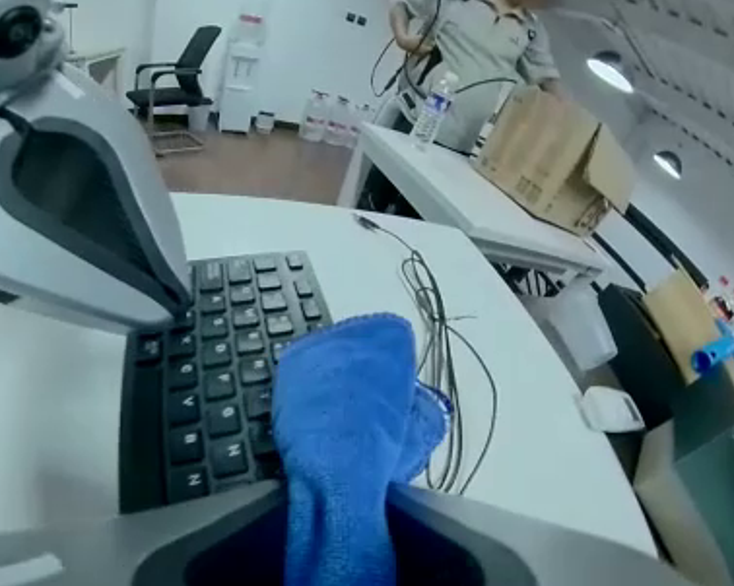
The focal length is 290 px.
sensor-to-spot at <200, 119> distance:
239.9 centimeters
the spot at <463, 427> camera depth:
19.1 centimeters
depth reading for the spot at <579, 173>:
68.0 centimeters
